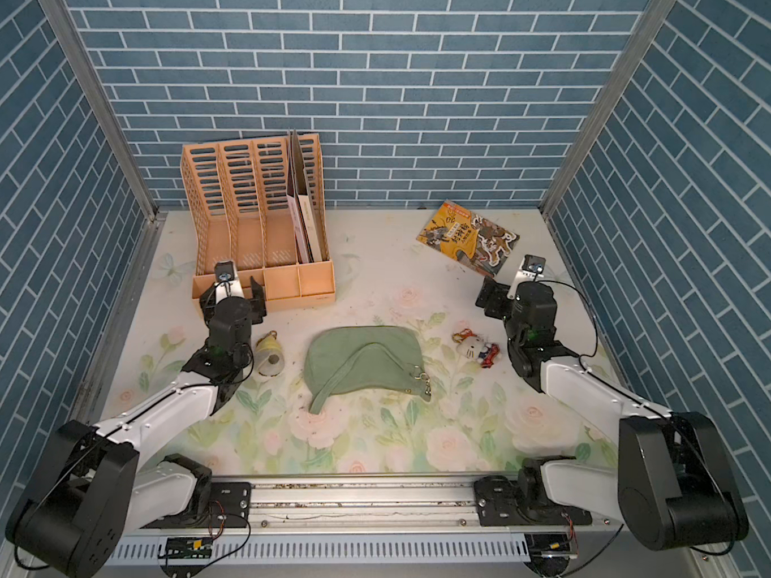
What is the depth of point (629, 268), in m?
0.939
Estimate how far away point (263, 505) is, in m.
0.766
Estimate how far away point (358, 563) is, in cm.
70.1
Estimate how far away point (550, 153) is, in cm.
112.9
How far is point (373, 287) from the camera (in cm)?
106.4
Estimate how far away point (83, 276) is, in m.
0.939
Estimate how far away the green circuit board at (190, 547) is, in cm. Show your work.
Opposite edges: (167, 547), (212, 547)
Physical span: about 8.0 cm
Span in pixels = 212 - 167 = 45 px
Focal length: about 420 px
Depth = focal length * physical span / span in pixels = 420 * 8.0 / 45 = 74.7 cm
